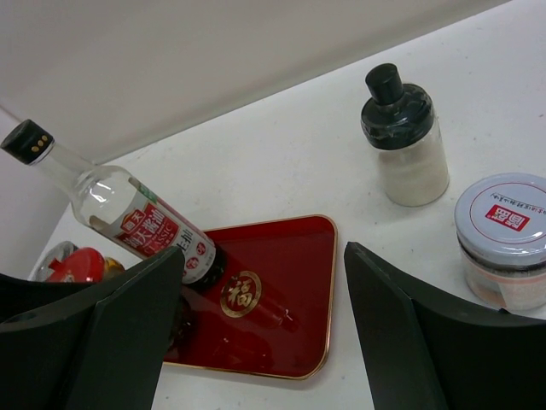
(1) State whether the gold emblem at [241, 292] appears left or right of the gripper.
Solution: left
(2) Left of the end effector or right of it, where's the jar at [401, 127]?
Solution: right
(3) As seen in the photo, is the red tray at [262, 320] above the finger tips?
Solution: no
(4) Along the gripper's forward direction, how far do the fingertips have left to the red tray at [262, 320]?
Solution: 2.1 in
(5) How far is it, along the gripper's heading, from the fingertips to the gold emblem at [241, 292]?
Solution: 3.6 in
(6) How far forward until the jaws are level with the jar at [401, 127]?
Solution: 5.5 in
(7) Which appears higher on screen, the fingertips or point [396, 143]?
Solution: point [396, 143]
